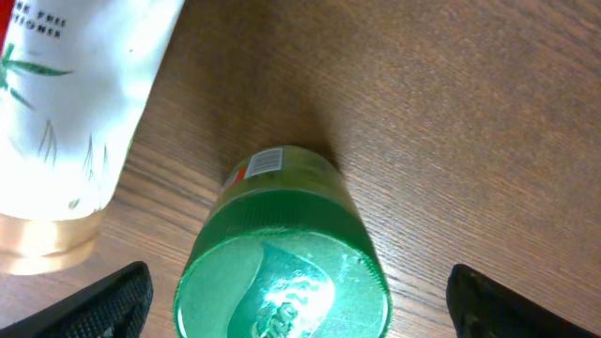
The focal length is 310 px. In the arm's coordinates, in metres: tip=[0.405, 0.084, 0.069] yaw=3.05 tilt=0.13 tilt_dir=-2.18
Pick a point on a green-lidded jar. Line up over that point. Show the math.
Green-lidded jar: at (281, 281)
Spot straight below the gripper: (297, 279)
Error right in the image: about -0.005 m
Error up in the image: about 0.007 m
Image right, in the arm's axes = (cos(yaw), sin(yaw)) = (cos(3.05), sin(3.05)) = (-0.996, 0.091)
Image up, in the arm's axes = (-sin(yaw), cos(yaw)) = (-0.091, -0.996)
Move = error right * image right + error up * image up = -0.005 * (-0.996, 0.091) + 0.007 * (-0.091, -0.996) = (0.004, -0.007) m
Goal = tip + move = (0.405, 0.084) + (0.004, -0.007) = (0.409, 0.077) m
Length of the move = sqrt(0.004^2 + (-0.007)^2) = 0.008 m
Lined up already (within 0.02 m)? 0.008 < 0.02, so yes
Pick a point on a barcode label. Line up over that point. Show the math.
Barcode label: at (266, 161)
Spot straight below the gripper: (297, 279)
Error right in the image: about -0.010 m
Error up in the image: about 0.024 m
Image right, in the arm's axes = (cos(yaw), sin(yaw)) = (cos(3.05), sin(3.05)) = (-0.996, 0.091)
Image up, in the arm's axes = (-sin(yaw), cos(yaw)) = (-0.091, -0.996)
Move = error right * image right + error up * image up = -0.010 * (-0.996, 0.091) + 0.024 * (-0.091, -0.996) = (0.008, -0.025) m
Goal = tip + move = (0.405, 0.084) + (0.008, -0.025) = (0.413, 0.059) m
Length of the move = sqrt(0.008^2 + (-0.025)^2) = 0.026 m
Lined up already (within 0.02 m)? 0.026 >= 0.02, so no
